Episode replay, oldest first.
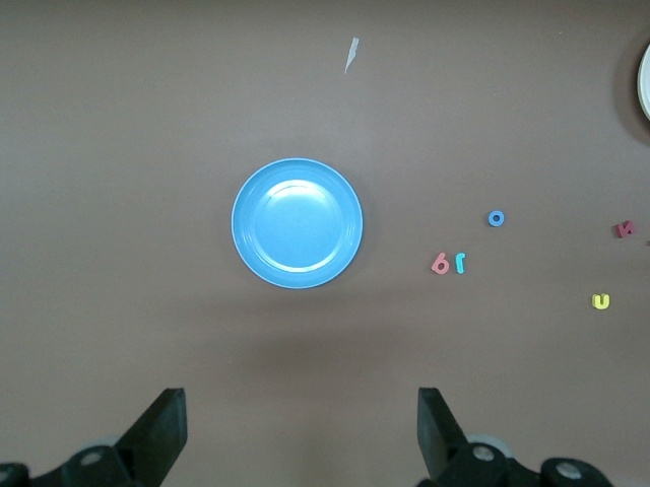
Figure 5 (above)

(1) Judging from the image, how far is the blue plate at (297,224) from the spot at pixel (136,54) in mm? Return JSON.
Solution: {"value_mm": 350}
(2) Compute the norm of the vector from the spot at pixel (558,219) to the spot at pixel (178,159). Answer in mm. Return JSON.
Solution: {"value_mm": 606}
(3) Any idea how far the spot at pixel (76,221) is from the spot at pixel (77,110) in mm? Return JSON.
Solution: {"value_mm": 170}
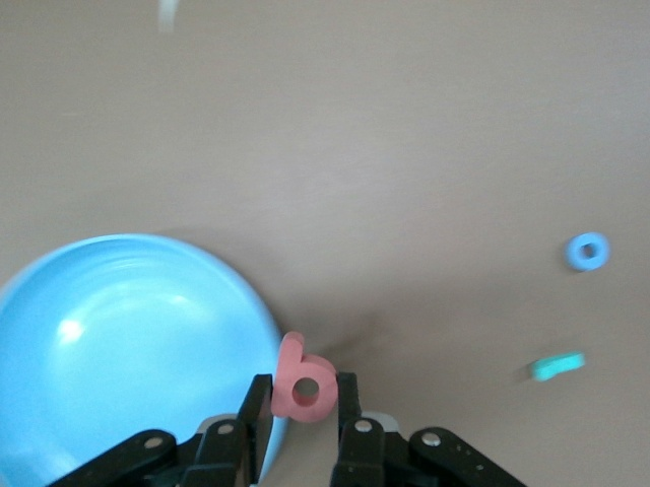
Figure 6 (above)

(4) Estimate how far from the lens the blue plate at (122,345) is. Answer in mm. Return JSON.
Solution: {"value_mm": 263}
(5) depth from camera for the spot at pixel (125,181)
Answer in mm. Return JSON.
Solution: {"value_mm": 270}
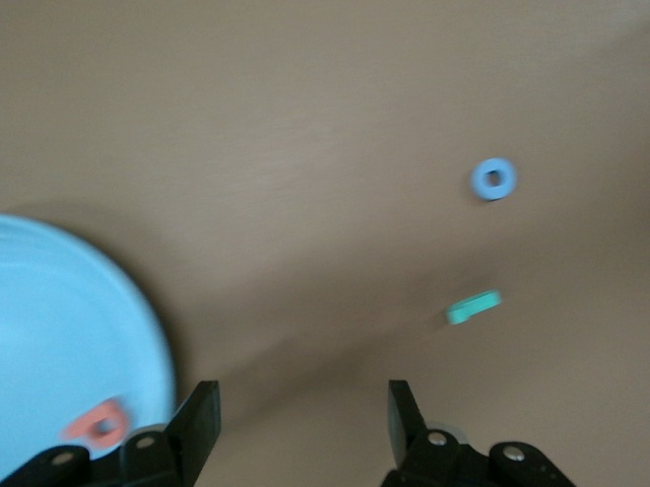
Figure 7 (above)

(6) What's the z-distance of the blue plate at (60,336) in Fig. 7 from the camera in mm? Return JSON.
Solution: {"value_mm": 229}
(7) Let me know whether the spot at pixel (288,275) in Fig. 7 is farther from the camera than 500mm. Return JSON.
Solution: {"value": false}
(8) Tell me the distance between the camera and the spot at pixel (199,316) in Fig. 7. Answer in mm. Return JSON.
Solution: {"value_mm": 238}
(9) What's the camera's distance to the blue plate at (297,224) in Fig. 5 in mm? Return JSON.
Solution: {"value_mm": 613}
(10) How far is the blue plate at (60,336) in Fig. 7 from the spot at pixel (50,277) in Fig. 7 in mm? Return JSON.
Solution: {"value_mm": 35}
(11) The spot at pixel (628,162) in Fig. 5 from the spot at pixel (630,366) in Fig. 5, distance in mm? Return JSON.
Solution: {"value_mm": 340}
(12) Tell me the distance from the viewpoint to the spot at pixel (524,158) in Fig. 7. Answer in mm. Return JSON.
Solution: {"value_mm": 247}
